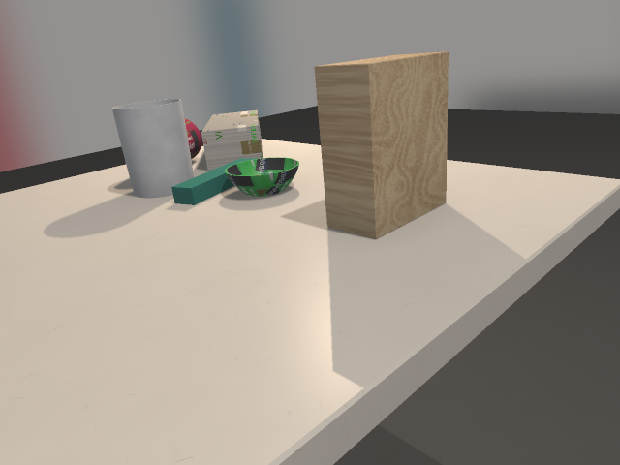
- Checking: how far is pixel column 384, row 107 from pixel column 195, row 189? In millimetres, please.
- approx. 271 millimetres
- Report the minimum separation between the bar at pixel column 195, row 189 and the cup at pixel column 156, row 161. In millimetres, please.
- approx. 23 millimetres
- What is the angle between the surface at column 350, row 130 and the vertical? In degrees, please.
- approx. 0 deg
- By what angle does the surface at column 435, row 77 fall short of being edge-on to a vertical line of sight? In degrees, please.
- approx. 0 deg
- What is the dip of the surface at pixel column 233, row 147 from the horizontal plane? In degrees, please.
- approx. 90 deg
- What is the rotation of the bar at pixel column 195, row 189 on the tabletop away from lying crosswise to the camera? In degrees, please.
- approx. 63 deg
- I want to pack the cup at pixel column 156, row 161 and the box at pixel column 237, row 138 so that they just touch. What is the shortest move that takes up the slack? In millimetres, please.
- approx. 51 millimetres
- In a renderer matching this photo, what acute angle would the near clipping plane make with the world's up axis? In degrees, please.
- approx. 21 deg
